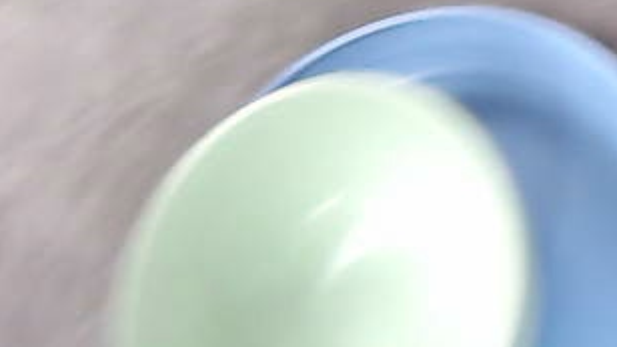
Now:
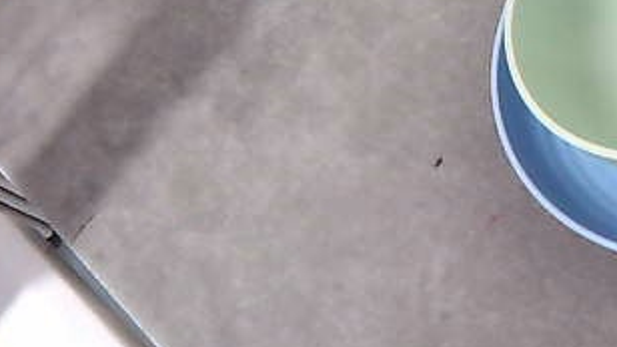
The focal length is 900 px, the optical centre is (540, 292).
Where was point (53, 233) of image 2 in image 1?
out of view
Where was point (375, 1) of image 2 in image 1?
[32, 307]
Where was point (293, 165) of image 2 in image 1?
out of view
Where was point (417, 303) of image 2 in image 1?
out of view
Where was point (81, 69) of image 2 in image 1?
out of view
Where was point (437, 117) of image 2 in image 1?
out of view
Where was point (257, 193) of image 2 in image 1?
out of view
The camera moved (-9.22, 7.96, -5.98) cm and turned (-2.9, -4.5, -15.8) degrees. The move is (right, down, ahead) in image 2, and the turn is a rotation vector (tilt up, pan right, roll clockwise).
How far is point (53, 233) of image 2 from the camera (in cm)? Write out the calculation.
Same point in image 1: out of view, so can't triangulate
Depth by eye ≈ 50.6 cm
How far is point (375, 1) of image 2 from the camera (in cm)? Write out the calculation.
Same point in image 1: (32, 307)
Lens distortion: small
Without the rotation = (32, 307) rotated by (2.9, 4.5, 15.8) degrees = (139, 138)
Parallax in x = 139 − 375 = -236 px
Pixels from centre = 139 − 540 = -401 px
Depth = (focal length × move right − pixels from centre × move ahead) ÷ parallax = (900 × (-9.22) − (-401) × (-5.98)) ÷ (-236) = (-8298 − 2397.98) ÷ (-236) = -10695.98 ÷ (-236) = 45.3 cm
